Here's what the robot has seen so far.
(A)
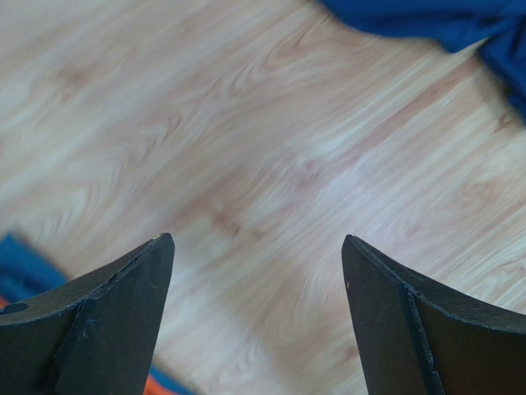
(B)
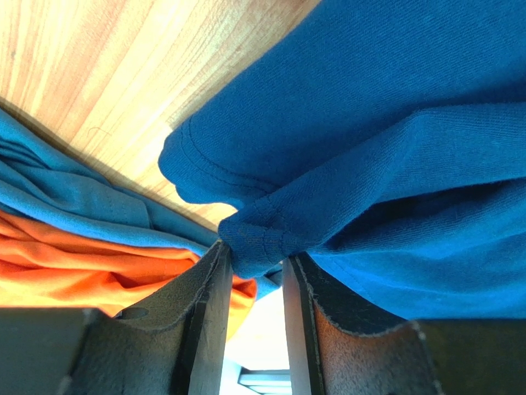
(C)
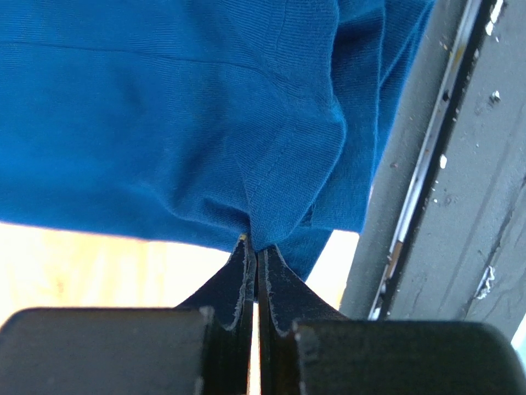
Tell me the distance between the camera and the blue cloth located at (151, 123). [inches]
It's about 6.5 in away.
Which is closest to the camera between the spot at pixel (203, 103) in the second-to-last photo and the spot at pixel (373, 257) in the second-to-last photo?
It looks like the spot at pixel (203, 103) in the second-to-last photo is nearer.
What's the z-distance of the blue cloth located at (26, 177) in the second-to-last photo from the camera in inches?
Somewhere near 7.0 in.
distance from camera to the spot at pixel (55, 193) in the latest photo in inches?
6.8 in from the camera.
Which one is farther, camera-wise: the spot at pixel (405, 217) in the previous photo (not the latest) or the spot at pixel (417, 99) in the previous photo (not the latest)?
The spot at pixel (405, 217) in the previous photo (not the latest) is further away.
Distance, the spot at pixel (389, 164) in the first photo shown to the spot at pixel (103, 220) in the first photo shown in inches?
Straight line: 10.4 in.
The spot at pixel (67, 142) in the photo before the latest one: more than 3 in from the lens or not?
yes
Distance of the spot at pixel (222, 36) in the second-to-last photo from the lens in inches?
Roughly 4.7 in.
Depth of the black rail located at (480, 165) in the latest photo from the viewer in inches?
Looks like 8.5 in.
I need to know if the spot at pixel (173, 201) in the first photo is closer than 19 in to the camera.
yes
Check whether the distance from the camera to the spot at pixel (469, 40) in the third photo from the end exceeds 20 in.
no
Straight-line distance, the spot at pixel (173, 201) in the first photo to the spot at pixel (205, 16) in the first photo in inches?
Just about 6.6 in.
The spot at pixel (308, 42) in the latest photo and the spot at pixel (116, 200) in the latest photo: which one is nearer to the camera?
the spot at pixel (308, 42) in the latest photo
